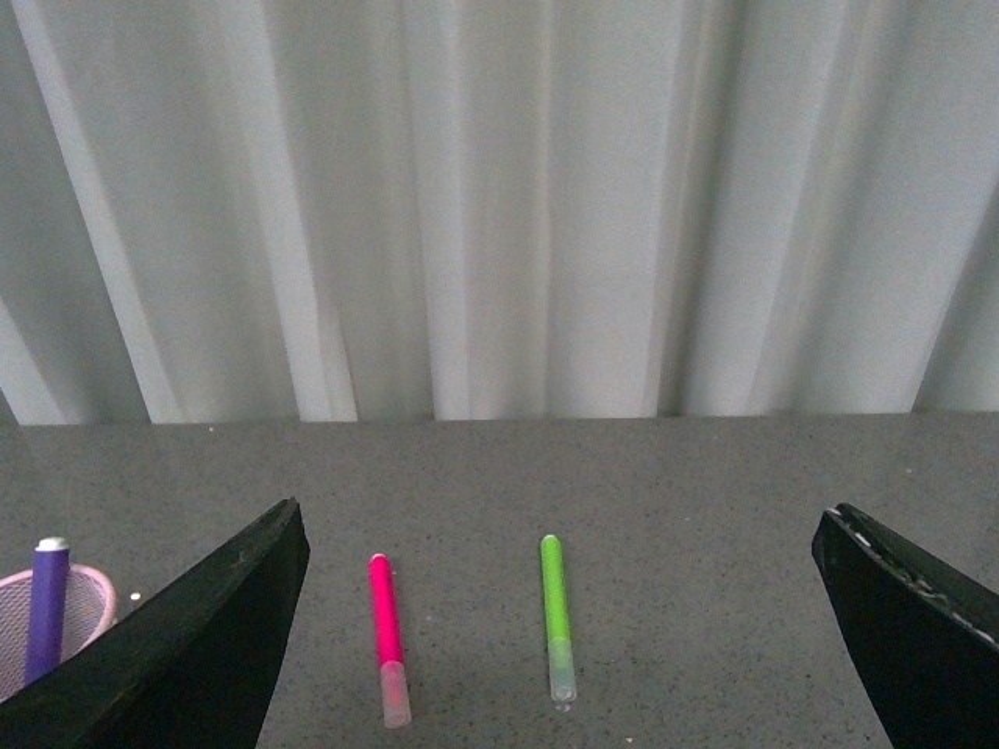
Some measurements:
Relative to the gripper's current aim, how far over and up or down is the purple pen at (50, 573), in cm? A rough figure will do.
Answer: 22 centimeters left, 15 centimeters down
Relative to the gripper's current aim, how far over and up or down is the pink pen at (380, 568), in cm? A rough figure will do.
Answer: 10 centimeters left, 28 centimeters down
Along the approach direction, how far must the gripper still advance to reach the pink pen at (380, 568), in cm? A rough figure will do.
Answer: 25 centimeters
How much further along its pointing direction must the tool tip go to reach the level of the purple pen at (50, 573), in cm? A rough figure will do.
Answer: 13 centimeters
